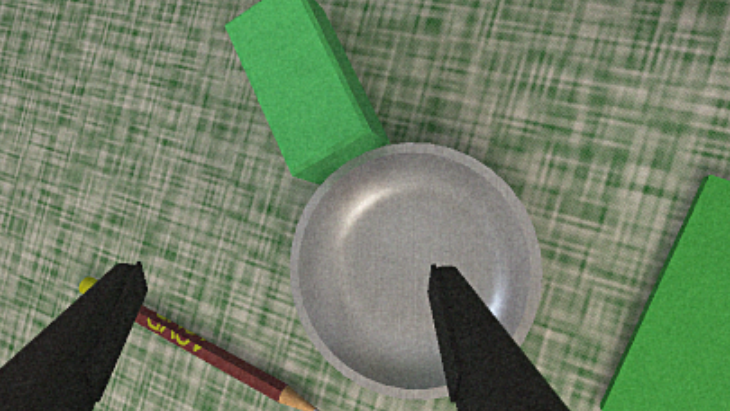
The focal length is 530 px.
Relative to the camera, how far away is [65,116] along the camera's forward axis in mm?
220

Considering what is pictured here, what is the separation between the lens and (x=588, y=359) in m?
0.156

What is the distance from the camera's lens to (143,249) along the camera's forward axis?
0.204 metres

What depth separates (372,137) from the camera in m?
0.158

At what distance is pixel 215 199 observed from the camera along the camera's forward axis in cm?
19.6

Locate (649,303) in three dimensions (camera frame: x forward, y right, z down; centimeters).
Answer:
(14.9, 7.8, 2.7)

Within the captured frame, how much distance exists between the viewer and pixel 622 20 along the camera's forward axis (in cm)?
16.1

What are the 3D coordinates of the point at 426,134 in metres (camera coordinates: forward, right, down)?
(0.175, 0.020, -0.023)

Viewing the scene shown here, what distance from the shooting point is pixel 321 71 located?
0.156 metres

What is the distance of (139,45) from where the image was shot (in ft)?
0.694
